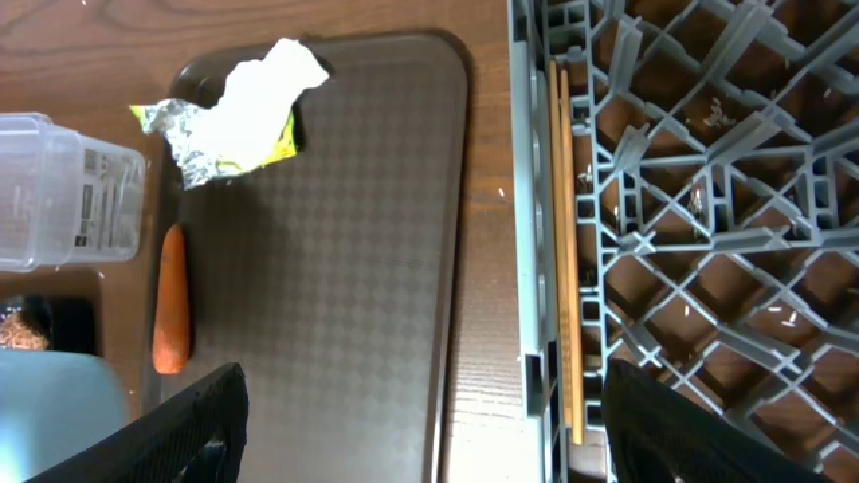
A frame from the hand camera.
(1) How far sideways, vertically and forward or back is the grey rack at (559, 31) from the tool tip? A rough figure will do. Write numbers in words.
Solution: right by ninety millimetres, up by seventy-eight millimetres and forward by two hundred fifty-eight millimetres
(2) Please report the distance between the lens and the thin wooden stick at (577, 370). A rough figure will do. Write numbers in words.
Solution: two hundred seventy-two millimetres
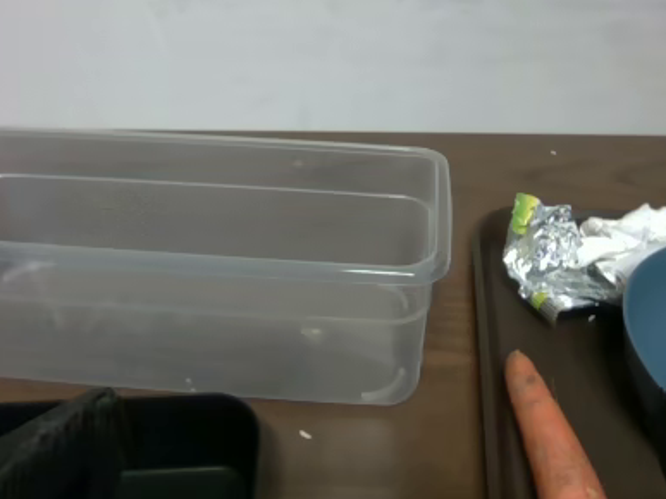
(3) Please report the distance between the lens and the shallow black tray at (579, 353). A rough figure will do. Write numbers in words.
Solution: three hundred thirty-six millimetres
